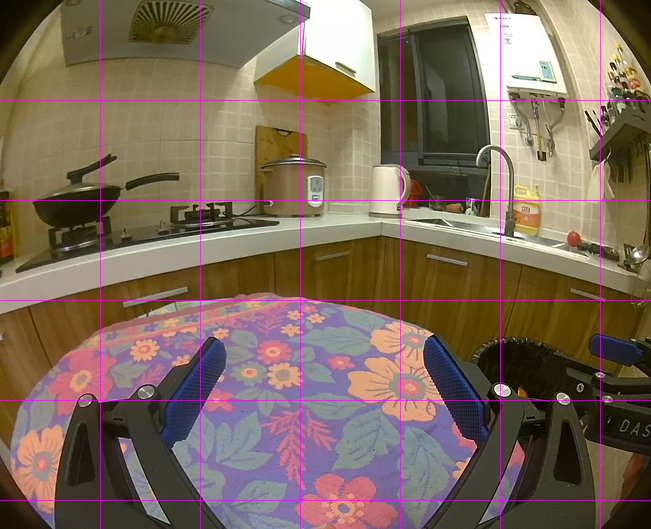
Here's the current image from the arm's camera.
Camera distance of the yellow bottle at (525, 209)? 85.8 cm
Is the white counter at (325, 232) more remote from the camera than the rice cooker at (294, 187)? nope
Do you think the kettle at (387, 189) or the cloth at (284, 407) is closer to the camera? the cloth
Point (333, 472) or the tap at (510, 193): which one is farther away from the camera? the tap at (510, 193)
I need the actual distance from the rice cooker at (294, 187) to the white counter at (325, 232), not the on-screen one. 33.5 cm
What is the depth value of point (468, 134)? 108.9 cm
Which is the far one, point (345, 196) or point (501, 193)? point (345, 196)
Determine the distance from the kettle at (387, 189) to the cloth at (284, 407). 101.5 cm
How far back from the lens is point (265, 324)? 36.8 cm
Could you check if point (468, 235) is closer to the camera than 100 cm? yep
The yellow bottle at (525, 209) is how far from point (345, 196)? 99.0 cm
